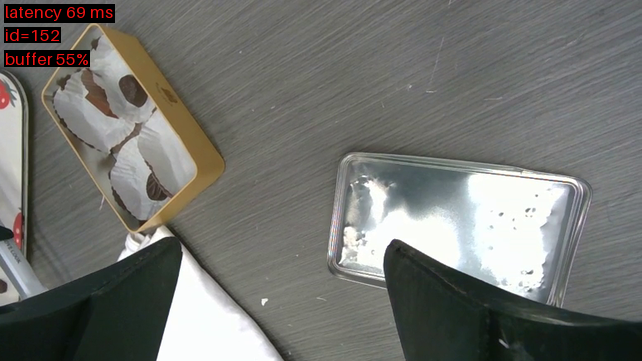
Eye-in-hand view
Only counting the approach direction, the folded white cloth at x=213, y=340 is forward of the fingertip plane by 2.2 in.
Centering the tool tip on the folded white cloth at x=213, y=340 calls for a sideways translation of 3.1 in to the left.
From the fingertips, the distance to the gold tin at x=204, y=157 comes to 8.8 in.
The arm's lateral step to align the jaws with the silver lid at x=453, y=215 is 5.8 in to the right.
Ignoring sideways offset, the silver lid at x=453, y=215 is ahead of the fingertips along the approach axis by 4.3 in.
